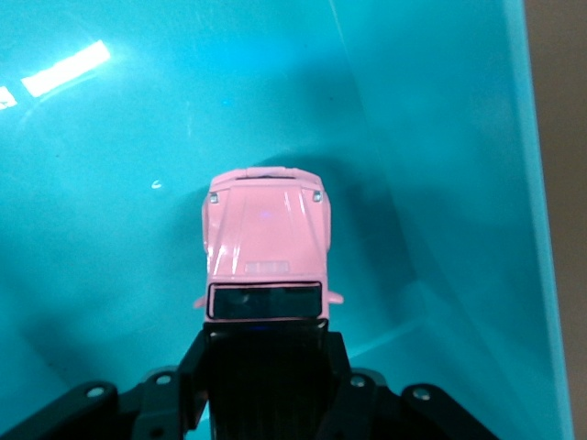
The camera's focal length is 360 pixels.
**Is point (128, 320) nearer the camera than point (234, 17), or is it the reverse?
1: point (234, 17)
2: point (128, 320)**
1

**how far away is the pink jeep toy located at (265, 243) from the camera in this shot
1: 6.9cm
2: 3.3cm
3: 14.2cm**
3

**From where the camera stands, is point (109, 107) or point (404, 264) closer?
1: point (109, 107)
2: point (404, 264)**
1

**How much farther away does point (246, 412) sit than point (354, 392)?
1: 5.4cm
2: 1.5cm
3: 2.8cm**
3

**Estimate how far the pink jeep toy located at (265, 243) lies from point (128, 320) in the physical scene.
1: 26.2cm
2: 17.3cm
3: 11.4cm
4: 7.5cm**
3

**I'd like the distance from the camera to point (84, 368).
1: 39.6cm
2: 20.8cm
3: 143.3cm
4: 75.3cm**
2

